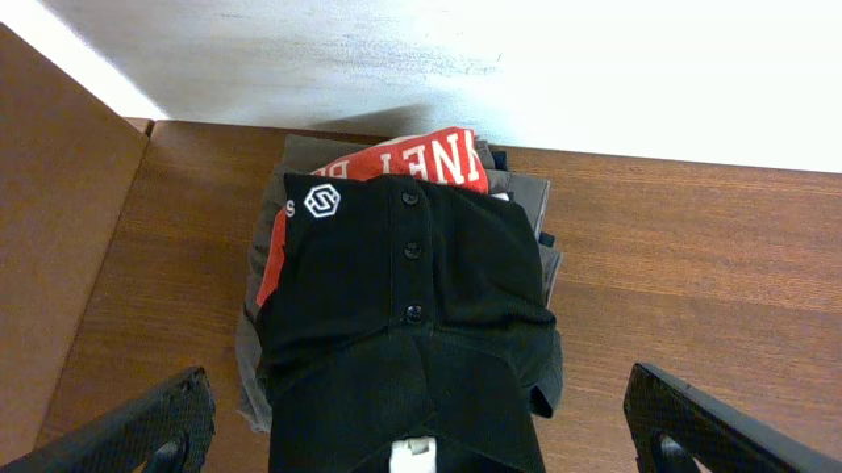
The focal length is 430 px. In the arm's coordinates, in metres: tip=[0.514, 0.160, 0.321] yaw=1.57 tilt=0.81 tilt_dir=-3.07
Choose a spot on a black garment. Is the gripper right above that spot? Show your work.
Black garment: at (408, 323)
Spot straight below the gripper: (442, 390)
Offset right in the picture ≈ -0.021 m
Offset up in the picture ≈ 0.039 m
Picture right, in the arm's axes = (cos(yaw), sin(yaw)) = (cos(1.57), sin(1.57)) = (0.001, 1.000)
Picture up, in the arm's axes = (-sin(yaw), cos(yaw)) = (-1.000, 0.001)
Move = offset right · picture right + offset up · picture up = -0.021 · (0.001, 1.000) + 0.039 · (-1.000, 0.001) = (-0.039, -0.021) m
New position = tip + move = (0.514, 0.160) + (-0.039, -0.021) = (0.475, 0.139) m
Distance to move = √((-0.039)² + (-0.021)²) = 0.044 m
Lined up (within 0.02 m)? 0.044 ≥ 0.02, so no
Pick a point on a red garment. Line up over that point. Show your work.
Red garment: at (437, 158)
Spot straight below the gripper: (442, 390)
Offset right in the picture ≈ -0.003 m
Offset up in the picture ≈ 0.177 m
Picture right, in the arm's axes = (cos(yaw), sin(yaw)) = (cos(1.57), sin(1.57)) = (0.001, 1.000)
Picture up, in the arm's axes = (-sin(yaw), cos(yaw)) = (-1.000, 0.001)
Move = offset right · picture right + offset up · picture up = -0.003 · (0.001, 1.000) + 0.177 · (-1.000, 0.001) = (-0.177, -0.003) m
New position = tip + move = (0.514, 0.160) + (-0.177, -0.003) = (0.337, 0.157) m
Distance to move = √((-0.177)² + (-0.003)²) = 0.177 m
Lined up to begin with (within 0.02 m)? 0.177 ≥ 0.02, so no
